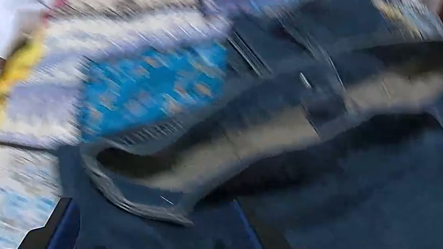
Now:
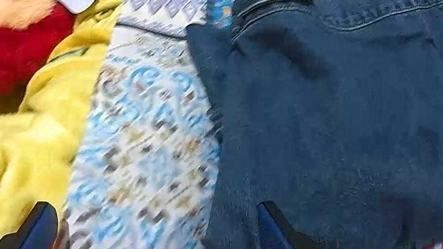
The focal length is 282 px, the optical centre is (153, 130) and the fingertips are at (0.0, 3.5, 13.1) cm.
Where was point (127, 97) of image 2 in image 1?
out of view
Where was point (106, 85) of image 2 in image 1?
out of view
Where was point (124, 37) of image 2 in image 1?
[1, 159]
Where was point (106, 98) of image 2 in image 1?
out of view
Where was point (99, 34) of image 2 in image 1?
out of view
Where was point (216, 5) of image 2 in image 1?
[88, 108]
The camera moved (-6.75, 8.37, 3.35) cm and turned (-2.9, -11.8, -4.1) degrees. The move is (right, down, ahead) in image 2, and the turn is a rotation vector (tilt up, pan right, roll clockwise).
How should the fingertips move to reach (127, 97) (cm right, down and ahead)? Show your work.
In image 1: out of view, so can't triangulate
Depth ≈ 17.6 cm
Right of the camera = (x - centre x) * depth / focal length = (127 - 153) * 17.6 / 282 = -1.6 cm
Down from the camera = (y - centre y) * depth / focal length = (97 - 130) * 17.6 / 282 = -2.1 cm
From the fingertips = (right, down, depth) - fingertips = (-1.6, -2.1, 17.6) - (0.0, 3.5, 13.1) = (-1.6, -5.6, 4.5) cm
If I closed now, would that point be between the fingertips? no
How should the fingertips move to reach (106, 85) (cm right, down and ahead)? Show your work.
In image 1: out of view, so can't triangulate
Depth ≈ 18.0 cm
Right of the camera = (x - centre x) * depth / focal length = (106 - 153) * 18.0 / 282 = -3.0 cm
Down from the camera = (y - centre y) * depth / focal length = (85 - 130) * 18.0 / 282 = -2.9 cm
From the fingertips = (right, down, depth) - fingertips = (-3.0, -2.9, 18.0) - (0.0, 3.5, 13.1) = (-3.0, -6.4, 4.9) cm
If I closed now, would that point be between the fingertips? no
